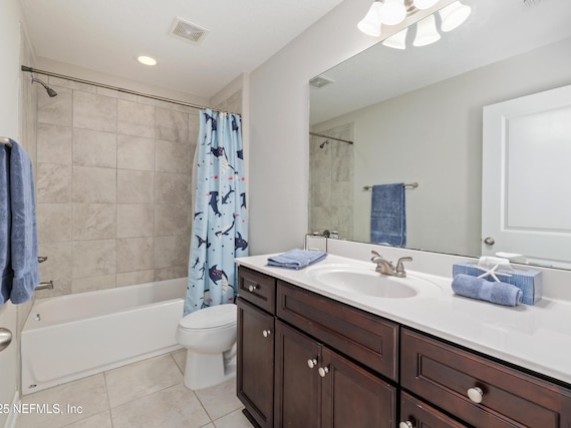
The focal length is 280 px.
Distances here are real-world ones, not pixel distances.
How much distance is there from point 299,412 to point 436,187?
1.13m

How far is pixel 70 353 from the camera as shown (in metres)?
1.91

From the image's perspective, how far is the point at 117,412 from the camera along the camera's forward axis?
1617 millimetres

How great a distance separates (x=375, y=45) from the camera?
1.48 metres

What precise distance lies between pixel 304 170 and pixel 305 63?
0.74m

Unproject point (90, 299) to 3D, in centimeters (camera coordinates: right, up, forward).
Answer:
(-171, -75, 251)

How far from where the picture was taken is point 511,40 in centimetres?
102

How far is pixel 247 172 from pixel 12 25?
161 centimetres

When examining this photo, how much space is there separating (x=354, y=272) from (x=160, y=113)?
255 centimetres

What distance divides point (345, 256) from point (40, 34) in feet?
8.61

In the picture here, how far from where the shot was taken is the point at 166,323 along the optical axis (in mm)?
2258

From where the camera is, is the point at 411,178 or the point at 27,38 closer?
the point at 411,178

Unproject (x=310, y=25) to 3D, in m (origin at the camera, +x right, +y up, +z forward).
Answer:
(0.17, 1.26, 1.85)

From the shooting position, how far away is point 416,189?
1335 mm

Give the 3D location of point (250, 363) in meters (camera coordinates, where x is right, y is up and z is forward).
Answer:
(-0.18, -0.78, 1.46)

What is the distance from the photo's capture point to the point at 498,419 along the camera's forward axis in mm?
587

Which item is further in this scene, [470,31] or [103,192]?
[103,192]

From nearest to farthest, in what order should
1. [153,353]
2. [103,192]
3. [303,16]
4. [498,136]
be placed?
1. [498,136]
2. [303,16]
3. [153,353]
4. [103,192]

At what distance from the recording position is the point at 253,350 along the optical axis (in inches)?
56.2

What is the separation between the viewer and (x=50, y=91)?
2.09m

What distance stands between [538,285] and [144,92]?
10.7 feet

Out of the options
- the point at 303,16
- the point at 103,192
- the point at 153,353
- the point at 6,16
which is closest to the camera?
the point at 6,16
